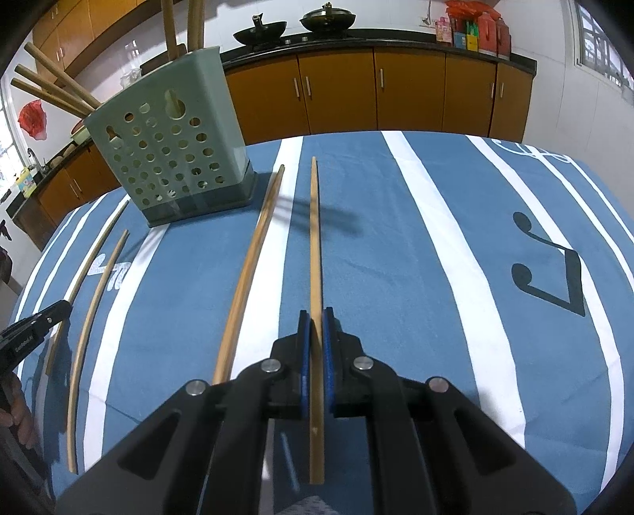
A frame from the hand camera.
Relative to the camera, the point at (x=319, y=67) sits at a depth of 92 cm.
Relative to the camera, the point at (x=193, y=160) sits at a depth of 17 cm.
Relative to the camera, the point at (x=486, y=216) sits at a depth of 17 cm.
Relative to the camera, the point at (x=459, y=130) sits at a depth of 117 cm.
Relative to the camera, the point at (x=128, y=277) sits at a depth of 17 cm.
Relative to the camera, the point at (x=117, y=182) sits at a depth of 124 cm.
